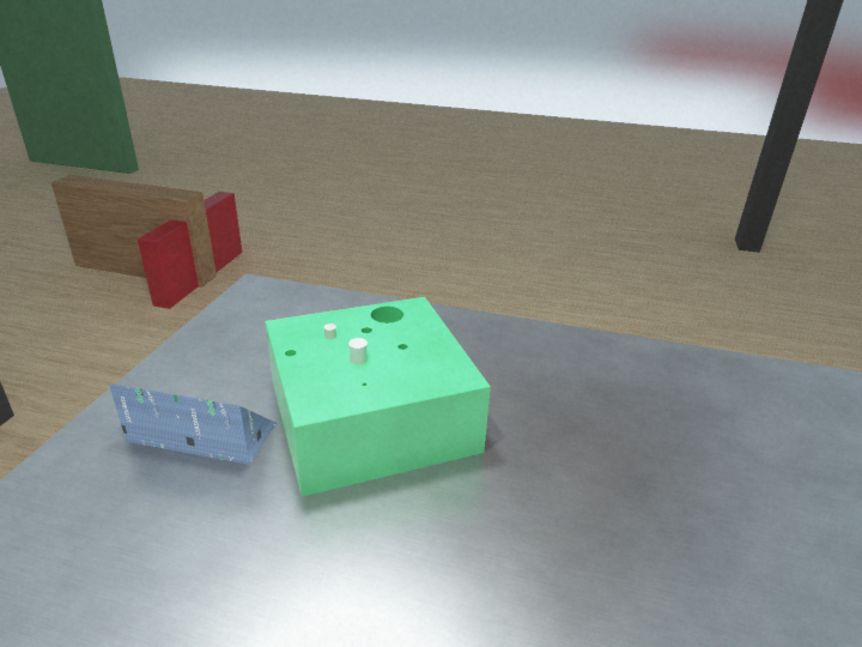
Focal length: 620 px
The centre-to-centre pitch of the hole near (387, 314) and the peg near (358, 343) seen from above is 3.0 in.
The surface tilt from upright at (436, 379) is 90°.
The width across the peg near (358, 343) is 0.6 in.
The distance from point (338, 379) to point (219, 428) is 3.9 in.
